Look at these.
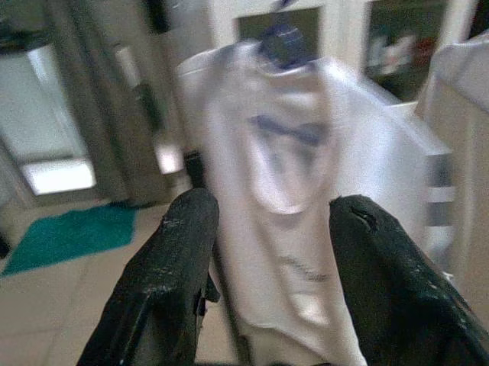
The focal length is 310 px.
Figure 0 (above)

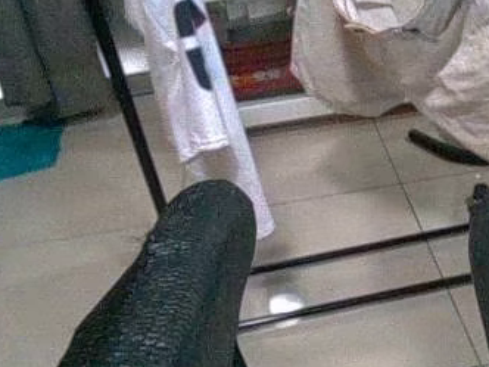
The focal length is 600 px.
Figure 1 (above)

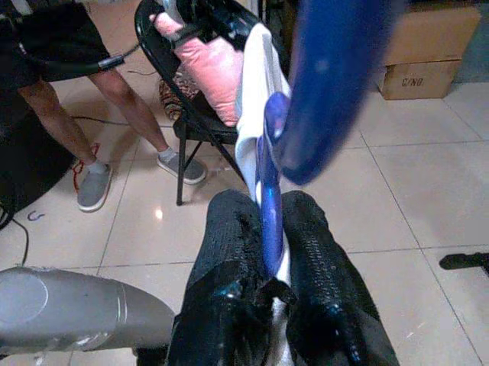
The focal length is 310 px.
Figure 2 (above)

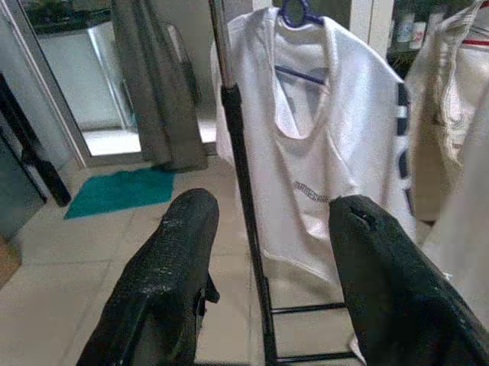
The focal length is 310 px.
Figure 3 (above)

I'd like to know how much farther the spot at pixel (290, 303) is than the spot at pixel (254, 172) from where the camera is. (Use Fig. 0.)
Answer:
3.1 inches farther.
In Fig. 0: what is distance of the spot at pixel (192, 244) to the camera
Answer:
About 2.8 inches from the camera.
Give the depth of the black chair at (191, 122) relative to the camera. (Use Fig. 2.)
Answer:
Its depth is about 38.0 inches.
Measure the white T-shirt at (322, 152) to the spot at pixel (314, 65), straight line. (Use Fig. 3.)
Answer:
Straight line: 4.7 inches.
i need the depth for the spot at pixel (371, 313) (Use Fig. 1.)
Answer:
Roughly 43.4 inches.
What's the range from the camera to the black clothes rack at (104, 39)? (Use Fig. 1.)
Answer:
Around 34.7 inches.
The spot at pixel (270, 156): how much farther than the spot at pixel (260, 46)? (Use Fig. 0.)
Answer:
2.2 inches.
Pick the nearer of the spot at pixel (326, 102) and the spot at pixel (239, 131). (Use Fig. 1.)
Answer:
Looks like the spot at pixel (239, 131).
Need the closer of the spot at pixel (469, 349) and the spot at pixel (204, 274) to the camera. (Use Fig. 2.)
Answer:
The spot at pixel (204, 274) is nearer.
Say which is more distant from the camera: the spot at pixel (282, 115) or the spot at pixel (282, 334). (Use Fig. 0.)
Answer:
I think the spot at pixel (282, 334).
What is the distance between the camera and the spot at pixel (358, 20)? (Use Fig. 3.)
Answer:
Somewhere near 36.9 inches.
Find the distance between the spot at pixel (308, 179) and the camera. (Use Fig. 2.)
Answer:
That's 2.5 inches.
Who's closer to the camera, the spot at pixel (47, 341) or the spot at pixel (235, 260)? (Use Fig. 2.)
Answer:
The spot at pixel (235, 260) is nearer the lens.
